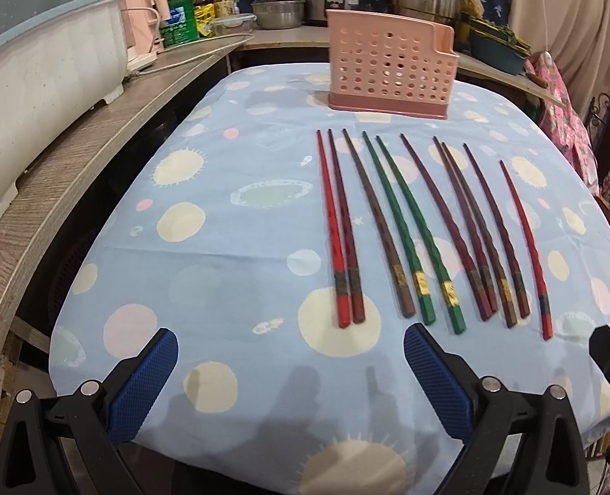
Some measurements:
Question: What is the depth value of pixel (208, 266)?
[A] 20.2 centimetres
[B] 103.1 centimetres
[C] 34.8 centimetres
[D] 59.9 centimetres
Answer: [A] 20.2 centimetres

Question: What's the as-the-crow-flies distance from pixel (346, 109) to pixel (273, 465)?
[A] 40.0 centimetres
[B] 20.7 centimetres
Answer: [A] 40.0 centimetres

Question: Tell me the distance from the viewpoint to pixel (216, 250).
[A] 10.0 centimetres
[B] 21.1 centimetres
Answer: [B] 21.1 centimetres

Question: Compute the depth of pixel (456, 106) in camera coordinates.
[A] 9.8 centimetres
[B] 76.9 centimetres
[C] 19.4 centimetres
[D] 38.6 centimetres
Answer: [D] 38.6 centimetres

Question: Which is closer: pixel (489, 200), pixel (273, 465)?
[A] pixel (273, 465)
[B] pixel (489, 200)
Answer: [A] pixel (273, 465)

Question: Please determine whether pixel (177, 221) is closer to the camera than pixel (346, 109).
[A] Yes
[B] No
Answer: [A] Yes

